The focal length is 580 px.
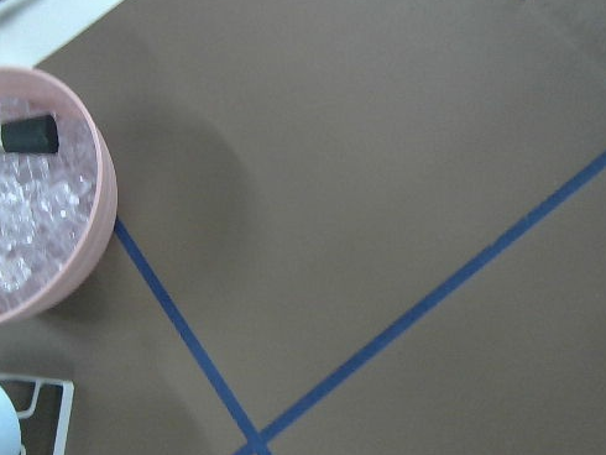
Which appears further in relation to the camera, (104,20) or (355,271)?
(104,20)

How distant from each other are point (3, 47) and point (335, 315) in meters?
0.400

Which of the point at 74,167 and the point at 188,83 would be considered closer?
the point at 74,167

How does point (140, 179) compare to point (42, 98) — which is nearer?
point (42, 98)

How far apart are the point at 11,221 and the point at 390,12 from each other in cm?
35.4

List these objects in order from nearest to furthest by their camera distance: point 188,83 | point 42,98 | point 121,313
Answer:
point 42,98
point 121,313
point 188,83

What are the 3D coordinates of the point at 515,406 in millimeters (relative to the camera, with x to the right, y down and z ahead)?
(151, 127, 420)

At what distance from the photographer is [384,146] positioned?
469 mm

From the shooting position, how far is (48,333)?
468mm

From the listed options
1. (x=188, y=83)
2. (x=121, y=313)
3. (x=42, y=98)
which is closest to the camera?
(x=42, y=98)

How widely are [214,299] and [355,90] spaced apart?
0.208 m

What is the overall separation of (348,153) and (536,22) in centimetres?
19.0

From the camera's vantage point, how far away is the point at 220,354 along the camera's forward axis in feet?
1.477

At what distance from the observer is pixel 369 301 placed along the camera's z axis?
0.446 m

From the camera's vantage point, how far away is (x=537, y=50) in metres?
0.469

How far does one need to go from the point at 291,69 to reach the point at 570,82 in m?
0.227

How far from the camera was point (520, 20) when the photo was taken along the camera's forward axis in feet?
1.562

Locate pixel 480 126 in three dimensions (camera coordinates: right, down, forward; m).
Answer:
(0.142, -0.081, 0.463)

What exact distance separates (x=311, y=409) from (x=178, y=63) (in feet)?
1.023

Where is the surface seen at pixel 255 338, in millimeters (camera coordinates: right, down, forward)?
(-37, 86, 450)

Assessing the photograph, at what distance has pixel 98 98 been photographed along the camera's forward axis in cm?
50.6

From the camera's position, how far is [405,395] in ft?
1.408

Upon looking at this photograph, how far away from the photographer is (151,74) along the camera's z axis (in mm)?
504
